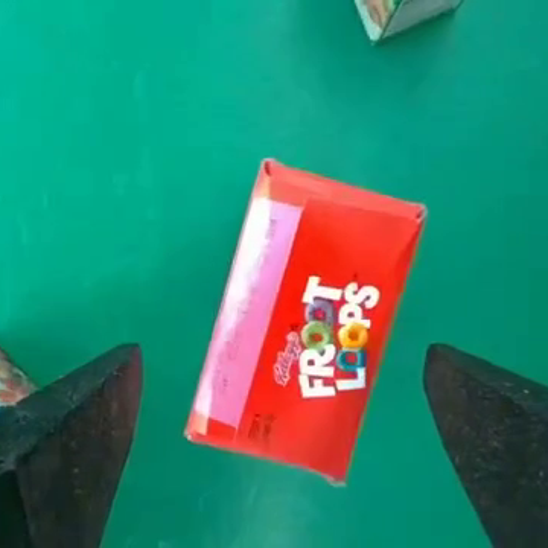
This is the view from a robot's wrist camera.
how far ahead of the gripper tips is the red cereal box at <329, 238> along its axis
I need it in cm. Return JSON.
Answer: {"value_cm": 1.9}
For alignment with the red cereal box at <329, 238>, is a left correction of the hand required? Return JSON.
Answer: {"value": false}
